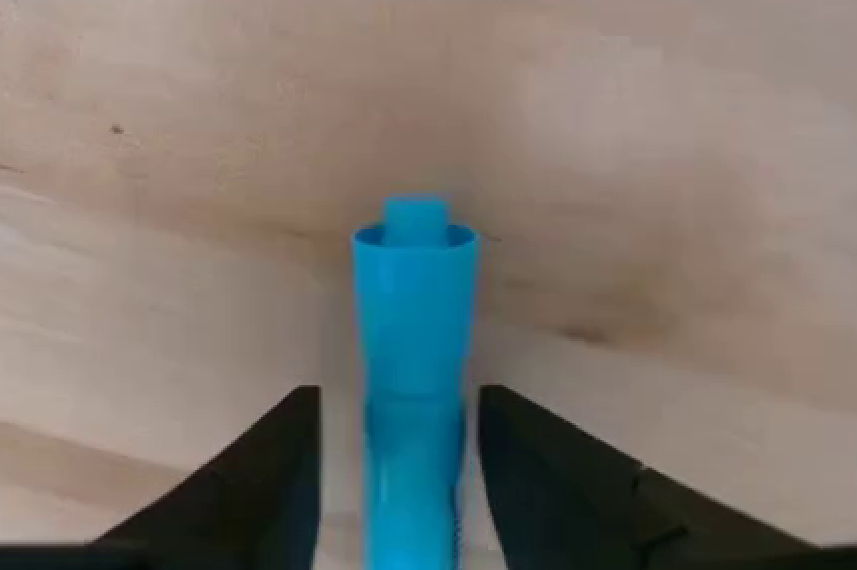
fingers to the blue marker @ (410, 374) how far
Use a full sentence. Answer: From the fingertips, the distance to the blue marker @ (410, 374) comes to 13 millimetres.
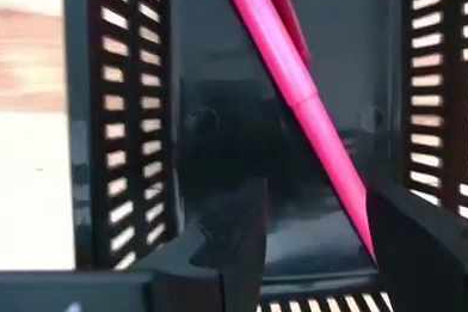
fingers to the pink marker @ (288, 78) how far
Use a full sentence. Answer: From the fingertips, the distance to the pink marker @ (288, 78) comes to 44 millimetres.
